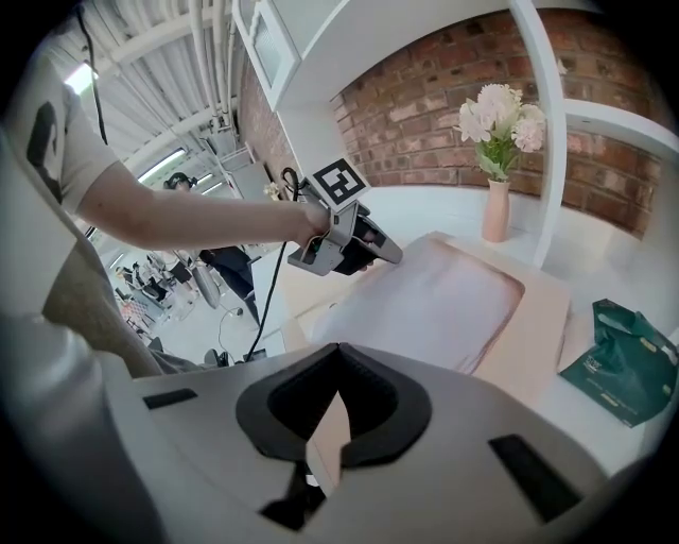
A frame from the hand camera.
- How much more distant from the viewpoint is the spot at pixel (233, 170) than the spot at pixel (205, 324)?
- 0.62 m
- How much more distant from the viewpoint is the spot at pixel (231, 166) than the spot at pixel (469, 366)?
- 2.17 m
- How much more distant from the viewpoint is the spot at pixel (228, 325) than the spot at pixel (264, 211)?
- 1.41 m
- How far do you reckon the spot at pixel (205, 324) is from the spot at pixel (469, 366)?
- 2.65 m
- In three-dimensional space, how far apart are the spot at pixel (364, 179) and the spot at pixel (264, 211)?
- 0.14 m
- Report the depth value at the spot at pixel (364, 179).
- 0.20 m
